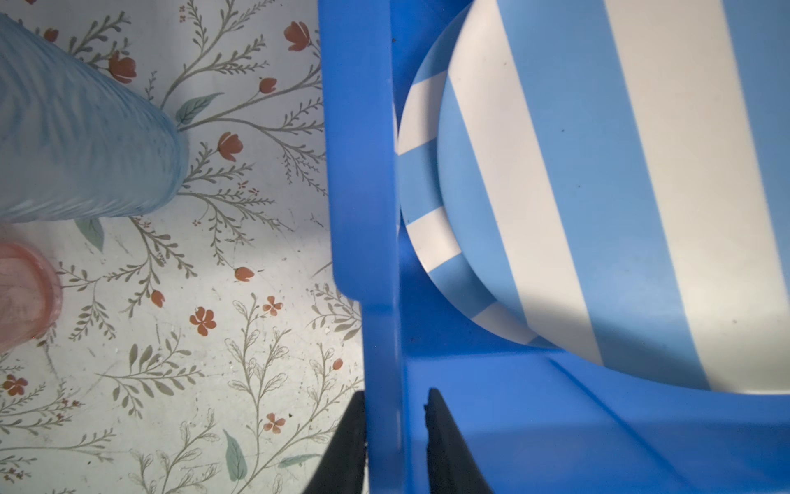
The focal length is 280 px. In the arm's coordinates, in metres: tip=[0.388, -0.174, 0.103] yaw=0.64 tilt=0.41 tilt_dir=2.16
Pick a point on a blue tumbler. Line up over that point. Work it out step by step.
Blue tumbler: at (85, 140)
Spot straight below the gripper: (393, 407)
Error right in the picture ≈ -0.124 m
Error up in the picture ≈ 0.090 m
Picture right, in the arm's axes = (cos(yaw), sin(yaw)) = (cos(0.64), sin(0.64)) = (0.802, 0.597)
Picture up, in the arm's axes = (-sin(yaw), cos(yaw)) = (-0.597, 0.802)
Move = error right * picture right + error up * picture up = -0.124 * (0.802, 0.597) + 0.090 * (-0.597, 0.802) = (-0.153, -0.002) m
Goal = tip + move = (0.388, -0.174) + (-0.153, -0.002) = (0.235, -0.176) m
Length of the move = sqrt((-0.153)^2 + (-0.002)^2) = 0.153 m
Lined up already (within 0.02 m)? 0.153 >= 0.02, so no
